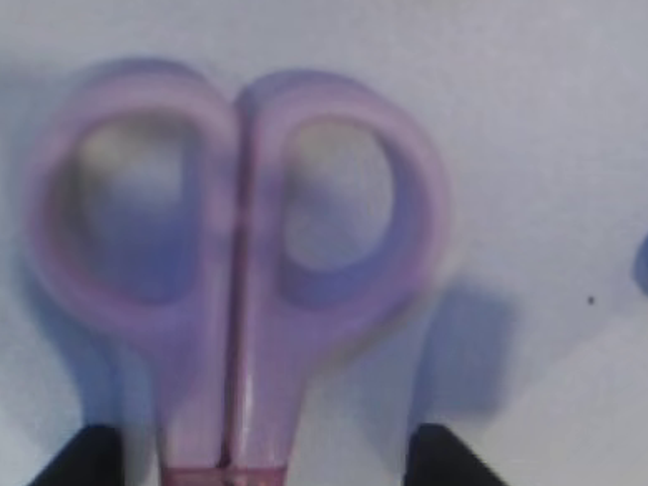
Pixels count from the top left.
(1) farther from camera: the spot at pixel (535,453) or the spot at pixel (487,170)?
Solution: spot at pixel (535,453)
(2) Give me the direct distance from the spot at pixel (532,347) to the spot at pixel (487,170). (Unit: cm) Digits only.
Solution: 3.0
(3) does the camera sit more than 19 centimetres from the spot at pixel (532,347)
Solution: nope
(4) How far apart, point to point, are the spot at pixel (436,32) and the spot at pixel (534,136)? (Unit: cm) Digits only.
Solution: 2.0
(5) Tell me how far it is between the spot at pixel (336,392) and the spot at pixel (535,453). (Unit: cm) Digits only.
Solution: 3.5
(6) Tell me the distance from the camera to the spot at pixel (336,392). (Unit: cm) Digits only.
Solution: 12.1
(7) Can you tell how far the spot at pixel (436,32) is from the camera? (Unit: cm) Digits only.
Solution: 10.1
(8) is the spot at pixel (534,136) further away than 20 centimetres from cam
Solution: nope
